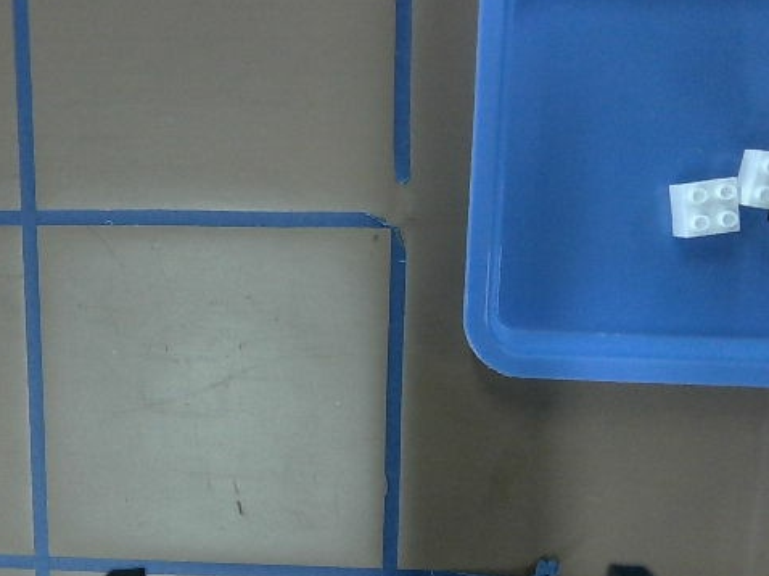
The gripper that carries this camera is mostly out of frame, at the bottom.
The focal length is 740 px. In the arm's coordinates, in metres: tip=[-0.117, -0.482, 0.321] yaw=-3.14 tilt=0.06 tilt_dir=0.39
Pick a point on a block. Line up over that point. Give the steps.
Block: at (707, 208)
Where the gripper would land: (371, 329)
Offset right in the image: about 0.199 m
Offset up in the image: about 0.077 m
Image right, in the arm's axes = (cos(yaw), sin(yaw)) = (cos(-3.14), sin(-3.14)) = (-1.000, -0.002)
Image up, in the arm's axes = (-sin(yaw), cos(yaw)) = (0.002, -1.000)
Move = offset right * image right + offset up * image up = 0.199 * (-1.000, -0.002) + 0.077 * (0.002, -1.000) = (-0.199, -0.077) m
Goal = tip + move = (-0.117, -0.482) + (-0.199, -0.077) = (-0.316, -0.559) m
Distance to move = sqrt((-0.199)^2 + (-0.077)^2) = 0.213 m
Lined up already (within 0.02 m)? 0.213 >= 0.02, so no
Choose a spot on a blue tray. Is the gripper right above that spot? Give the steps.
Blue tray: at (652, 47)
Where the gripper would land: (371, 329)
Offset right in the image: about 0.170 m
Offset up in the image: about 0.175 m
Image right, in the arm's axes = (cos(yaw), sin(yaw)) = (cos(-3.14), sin(-3.14)) = (-1.000, -0.002)
Image up, in the arm's axes = (-sin(yaw), cos(yaw)) = (0.002, -1.000)
Move = offset right * image right + offset up * image up = 0.170 * (-1.000, -0.002) + 0.175 * (0.002, -1.000) = (-0.170, -0.175) m
Goal = tip + move = (-0.117, -0.482) + (-0.170, -0.175) = (-0.287, -0.657) m
Distance to move = sqrt((-0.170)^2 + (-0.175)^2) = 0.244 m
Lined up (within 0.02 m)? 0.244 >= 0.02, so no
